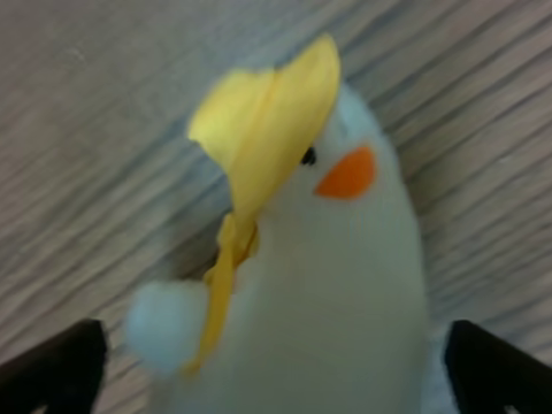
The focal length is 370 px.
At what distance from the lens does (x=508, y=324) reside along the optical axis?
143 millimetres

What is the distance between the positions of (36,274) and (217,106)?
10.6 centimetres

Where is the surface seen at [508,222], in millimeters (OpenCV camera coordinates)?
(86, 6, 138)

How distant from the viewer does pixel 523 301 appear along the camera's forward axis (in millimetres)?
141

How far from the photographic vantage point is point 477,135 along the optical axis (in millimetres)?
134

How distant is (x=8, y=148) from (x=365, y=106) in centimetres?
14.2

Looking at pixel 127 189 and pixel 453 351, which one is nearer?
pixel 453 351

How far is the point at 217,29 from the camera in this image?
0.136 metres

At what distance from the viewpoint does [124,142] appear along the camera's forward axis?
0.475 ft

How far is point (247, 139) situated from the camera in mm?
121

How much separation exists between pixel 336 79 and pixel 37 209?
129 millimetres

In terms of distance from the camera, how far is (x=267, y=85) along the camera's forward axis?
0.414 ft

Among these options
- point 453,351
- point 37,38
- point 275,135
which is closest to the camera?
point 453,351

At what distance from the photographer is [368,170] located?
0.405ft

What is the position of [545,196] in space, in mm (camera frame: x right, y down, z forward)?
(98, -4, 135)

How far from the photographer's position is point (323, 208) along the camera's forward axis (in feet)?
0.386

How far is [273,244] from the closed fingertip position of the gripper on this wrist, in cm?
3.0

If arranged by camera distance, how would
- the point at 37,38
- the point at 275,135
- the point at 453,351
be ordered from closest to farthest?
the point at 453,351 < the point at 275,135 < the point at 37,38

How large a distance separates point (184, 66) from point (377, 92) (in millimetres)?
72

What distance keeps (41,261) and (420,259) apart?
152 mm

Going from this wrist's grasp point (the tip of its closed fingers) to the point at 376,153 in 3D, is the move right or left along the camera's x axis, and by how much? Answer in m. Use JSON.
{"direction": "right", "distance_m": 0.037}

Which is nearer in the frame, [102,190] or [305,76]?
[305,76]

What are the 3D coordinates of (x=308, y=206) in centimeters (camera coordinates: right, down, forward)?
(1.0, 0.0, 11.7)

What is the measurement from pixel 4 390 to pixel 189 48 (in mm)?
119

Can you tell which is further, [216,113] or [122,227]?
[122,227]

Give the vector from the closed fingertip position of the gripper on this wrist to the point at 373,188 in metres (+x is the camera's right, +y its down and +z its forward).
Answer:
(0.033, -0.041, 0.028)

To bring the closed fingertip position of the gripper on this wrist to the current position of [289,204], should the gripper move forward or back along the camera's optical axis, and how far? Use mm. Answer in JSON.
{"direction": "forward", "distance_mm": 23}
